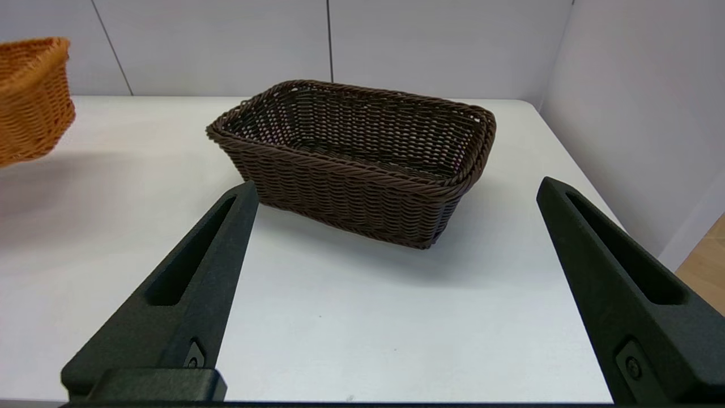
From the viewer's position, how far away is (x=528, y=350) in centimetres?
29.0

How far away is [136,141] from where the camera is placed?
56.8 centimetres

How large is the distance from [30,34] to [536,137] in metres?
0.88

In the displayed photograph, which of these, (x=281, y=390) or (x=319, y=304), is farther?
(x=319, y=304)

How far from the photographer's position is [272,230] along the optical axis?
40.4 cm

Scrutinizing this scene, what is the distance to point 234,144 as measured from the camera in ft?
1.22

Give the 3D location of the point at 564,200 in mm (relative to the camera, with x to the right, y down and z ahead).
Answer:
(59, -2, 107)

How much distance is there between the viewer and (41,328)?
1.029 feet

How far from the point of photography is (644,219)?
0.40 metres

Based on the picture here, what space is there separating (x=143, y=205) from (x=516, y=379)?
1.441 ft

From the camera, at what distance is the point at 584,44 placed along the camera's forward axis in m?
0.53

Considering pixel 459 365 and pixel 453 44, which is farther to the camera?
pixel 453 44

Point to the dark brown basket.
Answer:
(351, 158)

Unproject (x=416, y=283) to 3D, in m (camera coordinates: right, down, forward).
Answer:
(0.050, 0.072, 0.345)

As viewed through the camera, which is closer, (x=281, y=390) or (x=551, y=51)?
(x=281, y=390)

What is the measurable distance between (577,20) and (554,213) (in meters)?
0.58

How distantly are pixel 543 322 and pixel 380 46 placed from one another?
497 millimetres

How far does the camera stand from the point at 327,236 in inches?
15.61
